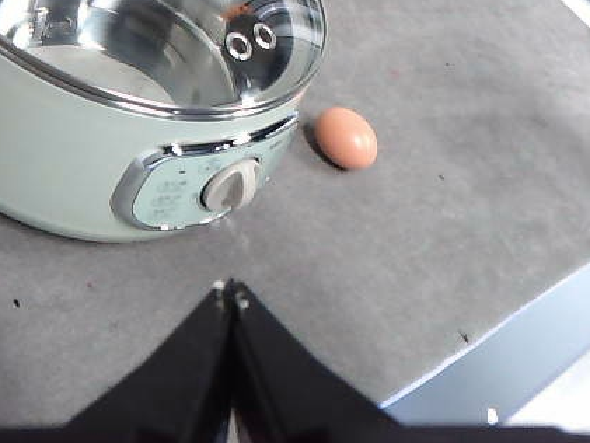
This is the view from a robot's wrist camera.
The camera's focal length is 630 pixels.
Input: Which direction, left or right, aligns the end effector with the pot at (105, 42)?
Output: left
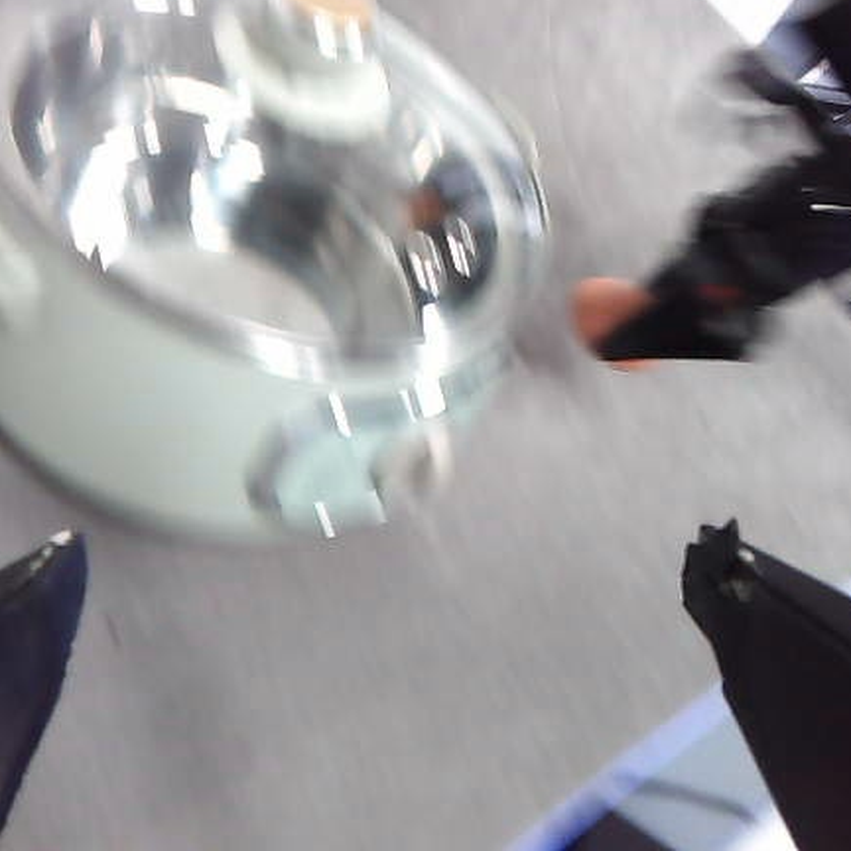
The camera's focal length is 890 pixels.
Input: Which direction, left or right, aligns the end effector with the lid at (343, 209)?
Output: left
